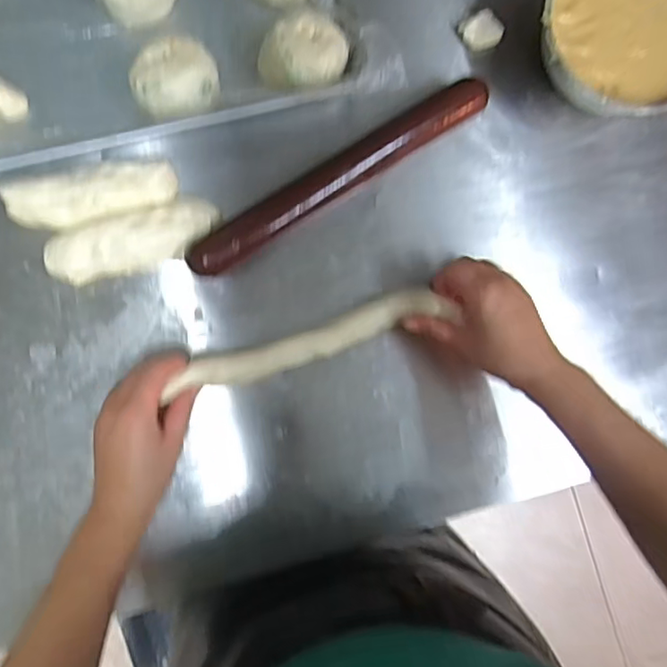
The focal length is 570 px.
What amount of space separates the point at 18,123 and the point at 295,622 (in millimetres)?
502

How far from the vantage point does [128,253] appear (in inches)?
19.55

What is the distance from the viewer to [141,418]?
16.76 inches

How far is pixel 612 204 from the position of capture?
611mm

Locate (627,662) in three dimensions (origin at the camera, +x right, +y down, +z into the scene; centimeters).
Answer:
(68.2, 77.0, 144.0)

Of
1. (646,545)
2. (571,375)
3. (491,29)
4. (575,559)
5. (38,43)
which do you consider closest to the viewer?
(646,545)

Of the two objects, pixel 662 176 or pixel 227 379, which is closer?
pixel 227 379

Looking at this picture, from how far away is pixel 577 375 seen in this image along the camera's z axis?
0.47 meters

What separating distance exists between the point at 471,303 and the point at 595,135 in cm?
27.3

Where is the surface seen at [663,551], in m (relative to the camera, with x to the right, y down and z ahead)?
(0.220, 0.145, 0.412)

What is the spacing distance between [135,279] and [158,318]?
42 mm

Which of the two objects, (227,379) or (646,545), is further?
(227,379)

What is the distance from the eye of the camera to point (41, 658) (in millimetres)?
348

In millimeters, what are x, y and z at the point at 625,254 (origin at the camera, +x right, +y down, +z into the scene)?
(293, -81, 605)

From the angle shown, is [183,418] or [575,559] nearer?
[183,418]

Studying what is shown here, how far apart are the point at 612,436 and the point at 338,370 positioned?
22.6 centimetres

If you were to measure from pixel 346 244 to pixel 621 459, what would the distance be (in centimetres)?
29.0

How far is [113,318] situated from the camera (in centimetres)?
51.7

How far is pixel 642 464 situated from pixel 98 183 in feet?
1.59

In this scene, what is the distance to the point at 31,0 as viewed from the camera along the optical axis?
0.53 meters

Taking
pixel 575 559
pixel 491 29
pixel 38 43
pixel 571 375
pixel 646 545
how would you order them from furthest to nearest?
1. pixel 575 559
2. pixel 491 29
3. pixel 38 43
4. pixel 571 375
5. pixel 646 545

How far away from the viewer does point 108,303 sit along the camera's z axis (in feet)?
1.69

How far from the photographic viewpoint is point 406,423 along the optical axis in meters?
0.54
